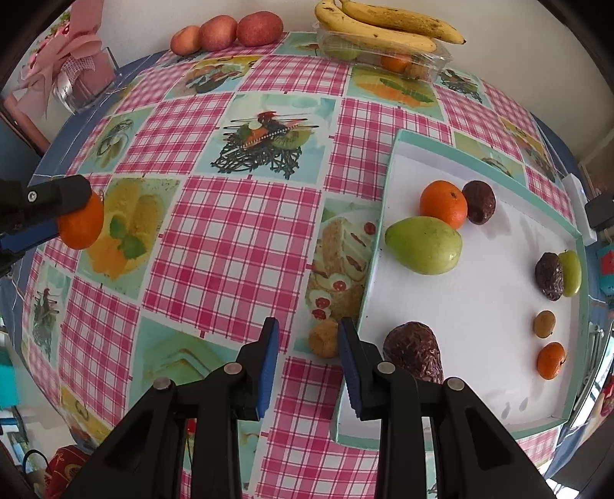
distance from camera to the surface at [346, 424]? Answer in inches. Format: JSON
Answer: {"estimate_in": 5.0}
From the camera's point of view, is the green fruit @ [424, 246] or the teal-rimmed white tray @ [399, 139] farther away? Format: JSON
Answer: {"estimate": "teal-rimmed white tray"}
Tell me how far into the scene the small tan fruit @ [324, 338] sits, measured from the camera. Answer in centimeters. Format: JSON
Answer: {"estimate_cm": 12.4}
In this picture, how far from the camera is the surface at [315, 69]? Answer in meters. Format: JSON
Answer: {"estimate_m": 0.217}
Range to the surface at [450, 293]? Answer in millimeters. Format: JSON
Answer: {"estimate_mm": 148}
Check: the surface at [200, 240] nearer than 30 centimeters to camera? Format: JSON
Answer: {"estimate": true}
